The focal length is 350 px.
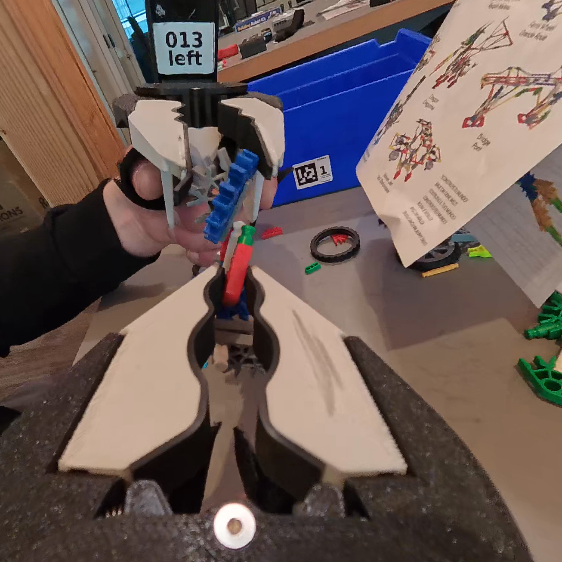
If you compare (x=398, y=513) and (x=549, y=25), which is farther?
(x=549, y=25)

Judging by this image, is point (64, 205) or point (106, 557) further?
point (64, 205)

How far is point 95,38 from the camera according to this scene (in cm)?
430.3

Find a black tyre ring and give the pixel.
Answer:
[335, 245]

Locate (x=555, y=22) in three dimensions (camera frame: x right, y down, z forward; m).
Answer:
(0.110, -0.105, 0.167)

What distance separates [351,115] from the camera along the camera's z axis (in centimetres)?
36.4

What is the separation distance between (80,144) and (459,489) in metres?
0.85

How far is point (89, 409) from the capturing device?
6.7 centimetres

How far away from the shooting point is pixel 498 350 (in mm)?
221

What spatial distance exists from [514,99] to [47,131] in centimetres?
80.7

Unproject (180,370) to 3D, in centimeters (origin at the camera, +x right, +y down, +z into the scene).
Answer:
(-2.5, 2.2, 8.0)

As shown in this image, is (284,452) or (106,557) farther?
(284,452)

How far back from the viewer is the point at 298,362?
0.285 ft

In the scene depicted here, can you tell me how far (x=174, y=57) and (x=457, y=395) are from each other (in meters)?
0.28

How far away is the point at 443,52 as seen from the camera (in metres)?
0.23

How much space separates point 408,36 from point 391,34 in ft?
1.28

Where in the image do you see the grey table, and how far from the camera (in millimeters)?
[472, 397], 201 millimeters

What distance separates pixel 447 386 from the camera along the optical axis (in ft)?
0.68

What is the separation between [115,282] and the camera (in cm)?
32.1

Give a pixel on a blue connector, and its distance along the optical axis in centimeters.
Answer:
[229, 191], 12.6 centimeters

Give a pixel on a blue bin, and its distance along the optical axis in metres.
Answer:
(338,106), 0.356 metres
